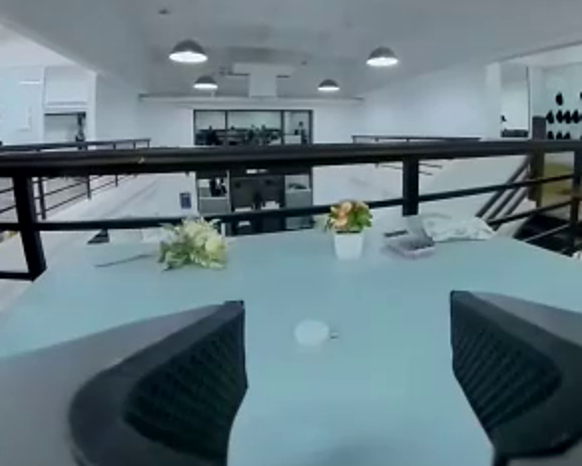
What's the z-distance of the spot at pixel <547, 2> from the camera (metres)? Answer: about 1.97 metres
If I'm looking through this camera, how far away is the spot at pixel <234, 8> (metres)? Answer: about 3.94 metres
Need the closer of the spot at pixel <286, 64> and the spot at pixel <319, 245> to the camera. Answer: the spot at pixel <319, 245>
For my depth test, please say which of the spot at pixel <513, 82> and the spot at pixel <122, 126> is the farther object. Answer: the spot at pixel <122, 126>
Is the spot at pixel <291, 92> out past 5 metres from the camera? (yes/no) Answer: yes
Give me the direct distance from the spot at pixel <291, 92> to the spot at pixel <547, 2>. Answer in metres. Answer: about 5.54 metres
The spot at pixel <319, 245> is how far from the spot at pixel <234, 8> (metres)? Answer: about 4.83 metres
